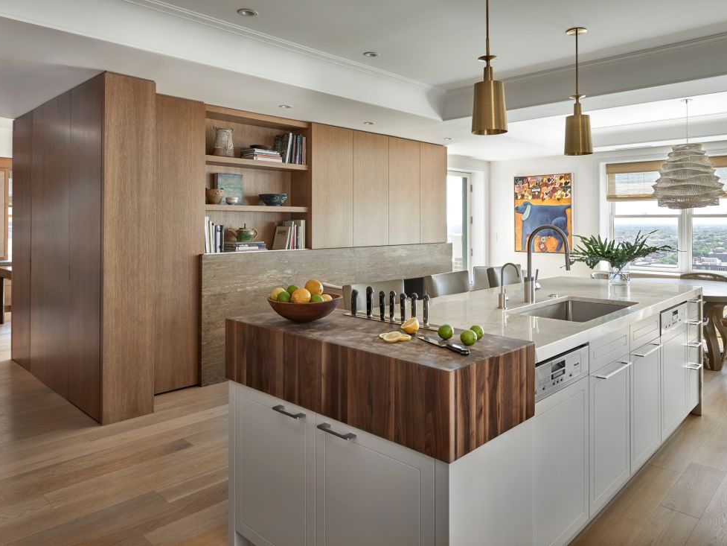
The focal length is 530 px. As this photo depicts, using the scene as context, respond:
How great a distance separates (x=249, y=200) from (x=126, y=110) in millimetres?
1540

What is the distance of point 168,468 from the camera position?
2.89 meters

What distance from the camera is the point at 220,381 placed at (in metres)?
4.49

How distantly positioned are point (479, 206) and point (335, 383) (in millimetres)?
6872

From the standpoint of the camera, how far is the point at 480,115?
2.14m

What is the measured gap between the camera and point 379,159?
565 centimetres

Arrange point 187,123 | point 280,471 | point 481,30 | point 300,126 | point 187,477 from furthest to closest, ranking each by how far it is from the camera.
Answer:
point 300,126 → point 187,123 → point 481,30 → point 187,477 → point 280,471

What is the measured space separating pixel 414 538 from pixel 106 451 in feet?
7.61

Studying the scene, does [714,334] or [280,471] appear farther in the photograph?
[714,334]

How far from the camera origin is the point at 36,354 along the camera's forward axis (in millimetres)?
4656

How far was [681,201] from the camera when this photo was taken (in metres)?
4.80

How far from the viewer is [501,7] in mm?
3064

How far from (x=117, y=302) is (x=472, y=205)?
5.73 meters

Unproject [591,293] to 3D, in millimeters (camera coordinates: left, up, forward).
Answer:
(-1380, -122, 3169)

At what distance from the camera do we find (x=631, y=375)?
8.18ft

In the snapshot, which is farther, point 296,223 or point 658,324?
point 296,223

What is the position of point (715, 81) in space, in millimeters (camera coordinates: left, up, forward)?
(-2437, 1324, 3588)

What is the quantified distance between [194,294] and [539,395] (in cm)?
319

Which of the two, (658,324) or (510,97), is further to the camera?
(510,97)

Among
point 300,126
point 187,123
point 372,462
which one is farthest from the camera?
point 300,126

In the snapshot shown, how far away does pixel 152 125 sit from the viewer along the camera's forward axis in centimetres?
364

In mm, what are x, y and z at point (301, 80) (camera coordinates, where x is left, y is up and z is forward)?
(443, 1385, 3851)

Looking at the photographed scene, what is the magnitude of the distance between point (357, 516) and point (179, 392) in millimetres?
2925
